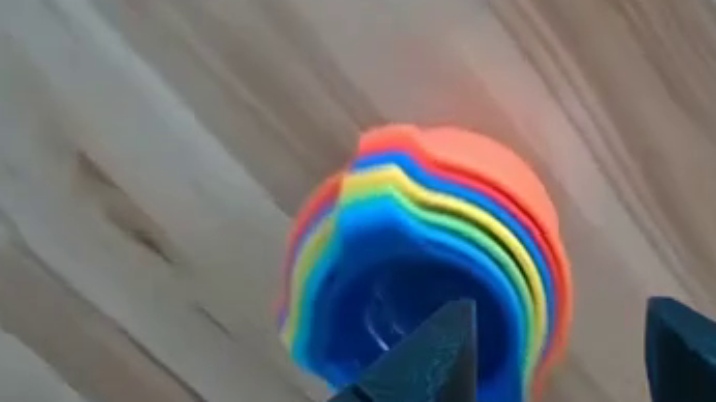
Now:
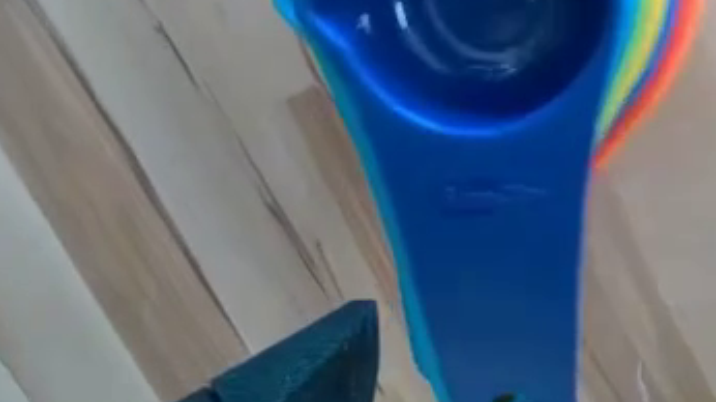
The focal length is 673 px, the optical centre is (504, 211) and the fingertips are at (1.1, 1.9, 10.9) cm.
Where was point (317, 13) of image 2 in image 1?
[326, 363]
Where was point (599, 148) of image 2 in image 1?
[530, 386]
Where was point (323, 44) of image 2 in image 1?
[334, 381]
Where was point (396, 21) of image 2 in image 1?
[377, 351]
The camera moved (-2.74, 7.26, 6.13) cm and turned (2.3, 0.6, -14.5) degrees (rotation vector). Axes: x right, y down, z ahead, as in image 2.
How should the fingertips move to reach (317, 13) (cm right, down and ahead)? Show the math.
Match in image 1: (326, 363)
Lens distortion: small
Corrected for the turn = (326, 363) rotated by (-2.3, -0.6, 14.5) degrees = (281, 341)
Disparity in y = 341 - 13 = 328 px
Pixels from centre = 341 - 211 = 130 px
Depth = (focal length * move down - pixels from centre * move ahead) / disparity = (673 * 7.26 - 130 * 6.13) / 328 = (4885.98 - 796.9) / 328 = 4089.08 / 328 = 12.5 cm
Right of the camera = (x - centre x) * depth / focal length = (317 - 504) * 12.5 / 673 = -3.5 cm
Down from the camera = (y - centre y) * depth / focal length = (13 - 211) * 12.5 / 673 = -3.7 cm
Offset = (right, down, depth) - fingertips = (-3.5, -3.7, 12.5) - (1.1, 1.9, 10.9) = (-4.6, -5.6, 1.6) cm
Would the fingertips close on that exact spot? no
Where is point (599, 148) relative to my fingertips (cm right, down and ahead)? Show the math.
Match in image 1: (530, 386)
Lens distortion: small
Corrected for the turn = (530, 386) rotated by (-2.3, -0.6, 14.5) degrees = (475, 415)
Disparity in y = 415 - 148 = 267 px
Pixels from centre = 415 - 211 = 204 px
Depth = (focal length * move down - pixels from centre * move ahead) / disparity = (673 * 7.26 - 204 * 6.13) / 267 = (4885.98 - 1250.52) / 267 = 3635.46 / 267 = 13.6 cm
Right of the camera = (x - centre x) * depth / focal length = (599 - 504) * 13.6 / 673 = 1.9 cm
Down from the camera = (y - centre y) * depth / focal length = (148 - 211) * 13.6 / 673 = -1.3 cm
Offset = (right, down, depth) - fingertips = (1.9, -1.3, 13.6) - (1.1, 1.9, 10.9) = (0.8, -3.2, 2.7) cm
Would the fingertips close on that exact spot? no
